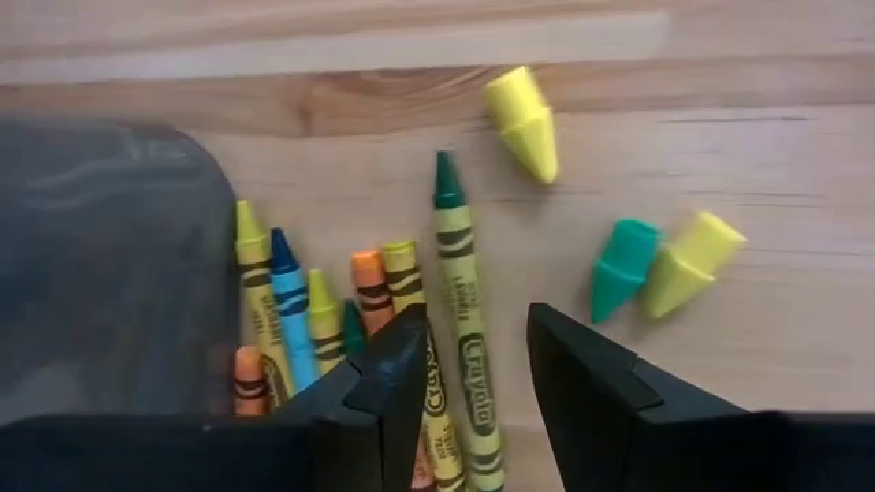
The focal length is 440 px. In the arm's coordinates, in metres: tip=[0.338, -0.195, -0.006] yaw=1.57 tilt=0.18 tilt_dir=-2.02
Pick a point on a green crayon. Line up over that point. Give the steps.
Green crayon: pixel (462, 286)
Going straight down, the gripper lands at: (481, 326)
Gap right in the picture ≈ -0.005 m
Gap up in the picture ≈ 0.010 m
Picture right, in the arm's axes = (cos(yaw), sin(yaw)) = (cos(1.57), sin(1.57)) = (0.001, 1.000)
Picture up, in the arm's axes = (-sin(yaw), cos(yaw)) = (-1.000, 0.001)
Move = gap right · picture right + gap up · picture up = -0.005 · (0.001, 1.000) + 0.010 · (-1.000, 0.001) = (-0.010, -0.005) m
Goal = tip + move = (0.338, -0.195) + (-0.010, -0.005) = (0.328, -0.200) m
Distance to move = √((-0.010)² + (-0.005)²) = 0.011 m
Lined up before the move (within 0.02 m)? 0.011 < 0.02, so yes
